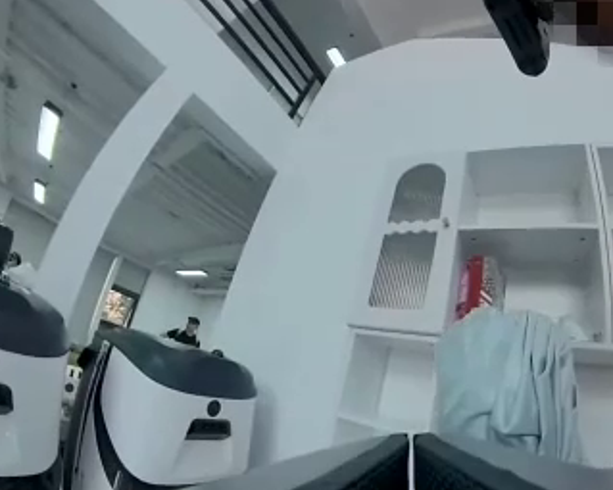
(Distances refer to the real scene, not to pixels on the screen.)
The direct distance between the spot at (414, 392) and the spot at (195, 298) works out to 696 cm.
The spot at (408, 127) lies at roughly 154 cm from the camera.
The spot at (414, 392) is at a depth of 82 cm.
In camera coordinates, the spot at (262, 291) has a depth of 162 cm.
